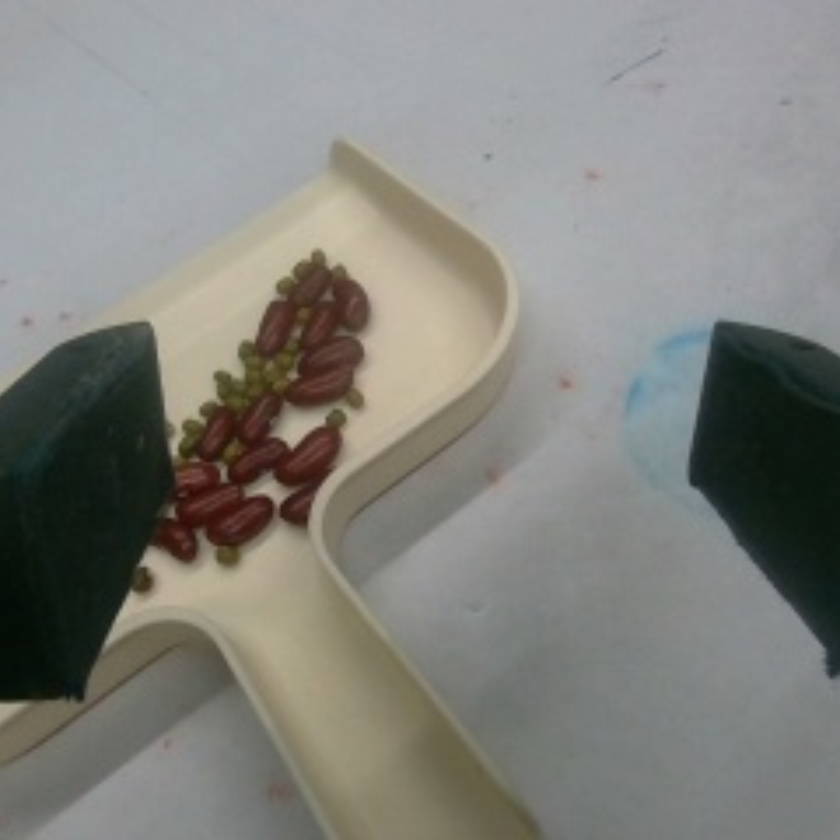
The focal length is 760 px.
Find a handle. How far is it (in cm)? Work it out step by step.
Location: (383, 761)
Edge pixels: (299, 783), (423, 685)
Size in the image = √((423 - 299)² + (783 - 685)²) = 158 px
Real size ≈ 2.8 cm
Distance = focal length · real size / size in the image = 760 · 2.8 / 158 = 13.5 cm
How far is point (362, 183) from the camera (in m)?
0.226
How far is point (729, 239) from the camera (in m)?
0.190
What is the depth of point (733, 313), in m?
0.177
